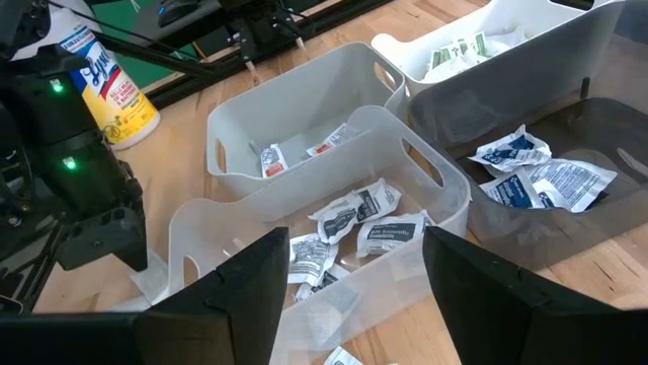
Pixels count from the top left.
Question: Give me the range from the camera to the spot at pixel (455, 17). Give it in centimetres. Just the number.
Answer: 51.8

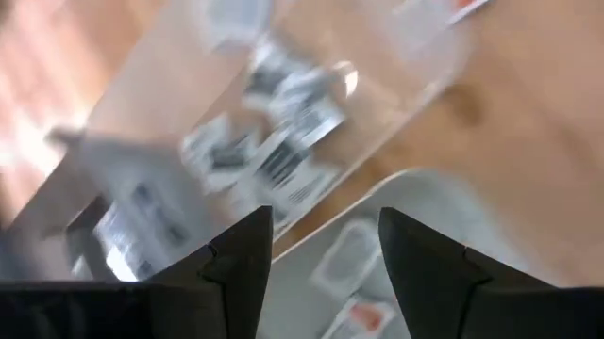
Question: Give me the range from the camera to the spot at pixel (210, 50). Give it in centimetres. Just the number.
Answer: 28.1

